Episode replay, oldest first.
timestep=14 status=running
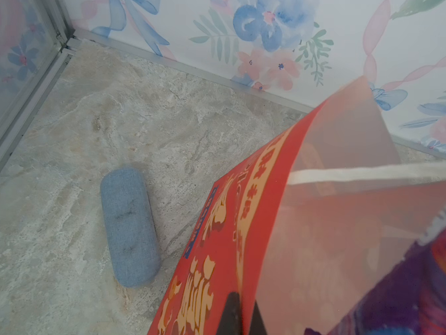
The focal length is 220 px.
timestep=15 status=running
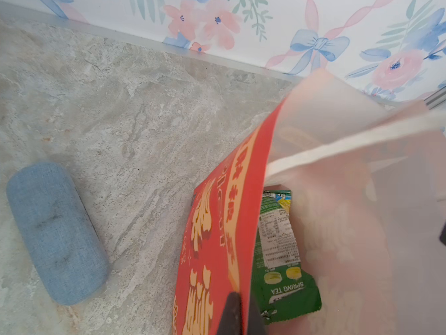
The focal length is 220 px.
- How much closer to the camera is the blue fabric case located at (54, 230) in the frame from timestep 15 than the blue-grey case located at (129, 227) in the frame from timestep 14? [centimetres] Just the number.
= 6.1
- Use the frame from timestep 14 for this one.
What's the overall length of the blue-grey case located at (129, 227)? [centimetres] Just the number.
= 15.9
